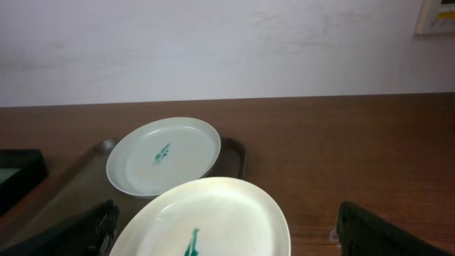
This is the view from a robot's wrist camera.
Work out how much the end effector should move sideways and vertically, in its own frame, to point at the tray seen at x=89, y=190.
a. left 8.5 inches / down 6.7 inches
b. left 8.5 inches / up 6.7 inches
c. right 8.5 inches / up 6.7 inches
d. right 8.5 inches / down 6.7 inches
a
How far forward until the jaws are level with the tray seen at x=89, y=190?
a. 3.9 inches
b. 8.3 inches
b
